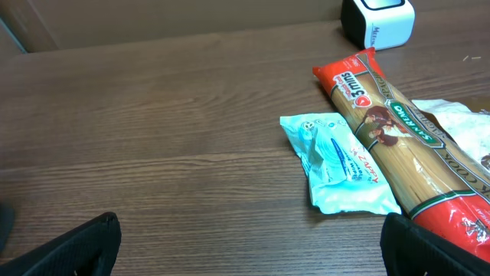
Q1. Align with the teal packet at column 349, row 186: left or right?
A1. right

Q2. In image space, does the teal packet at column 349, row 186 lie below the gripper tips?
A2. no

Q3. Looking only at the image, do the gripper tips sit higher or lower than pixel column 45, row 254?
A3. higher

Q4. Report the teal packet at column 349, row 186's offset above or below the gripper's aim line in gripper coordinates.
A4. down 7.1 cm

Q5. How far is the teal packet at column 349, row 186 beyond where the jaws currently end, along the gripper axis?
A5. 12.0 cm

